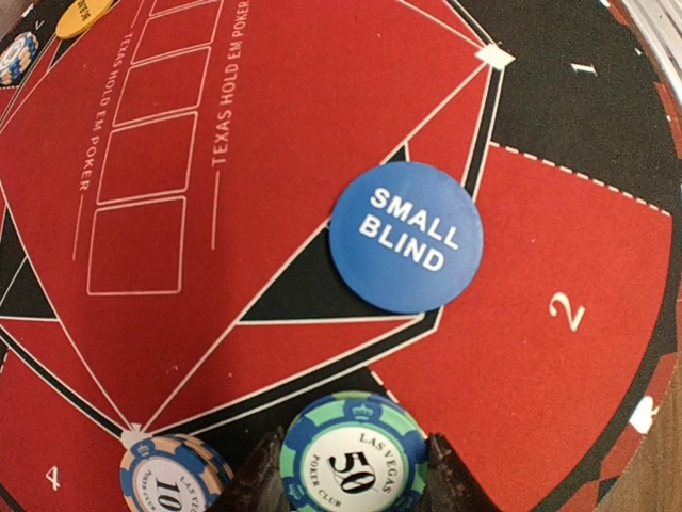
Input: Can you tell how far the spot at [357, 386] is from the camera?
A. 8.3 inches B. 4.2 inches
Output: B. 4.2 inches
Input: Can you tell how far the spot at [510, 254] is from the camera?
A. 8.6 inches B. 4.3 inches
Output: B. 4.3 inches
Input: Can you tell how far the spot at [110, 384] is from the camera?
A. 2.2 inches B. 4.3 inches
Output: B. 4.3 inches
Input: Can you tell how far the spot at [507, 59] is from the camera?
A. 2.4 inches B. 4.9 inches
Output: B. 4.9 inches
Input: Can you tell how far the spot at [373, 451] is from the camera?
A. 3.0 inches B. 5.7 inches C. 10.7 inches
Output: A. 3.0 inches
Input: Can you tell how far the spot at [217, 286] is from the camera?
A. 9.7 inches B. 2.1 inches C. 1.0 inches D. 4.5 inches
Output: D. 4.5 inches
